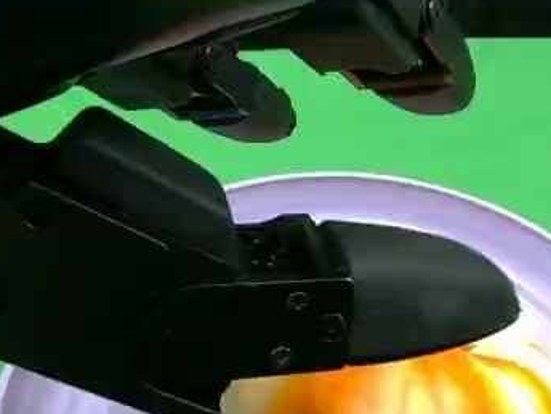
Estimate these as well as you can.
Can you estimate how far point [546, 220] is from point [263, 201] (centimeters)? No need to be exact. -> 13 centimeters
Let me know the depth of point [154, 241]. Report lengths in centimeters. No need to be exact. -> 9 centimeters
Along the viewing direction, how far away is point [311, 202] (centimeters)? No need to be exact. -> 27 centimeters
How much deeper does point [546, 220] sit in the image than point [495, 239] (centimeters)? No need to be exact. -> 4 centimeters
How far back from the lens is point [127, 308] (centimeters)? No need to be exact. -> 9 centimeters
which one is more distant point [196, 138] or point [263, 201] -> point [196, 138]
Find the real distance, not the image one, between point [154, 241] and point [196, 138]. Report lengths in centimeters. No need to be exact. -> 27 centimeters
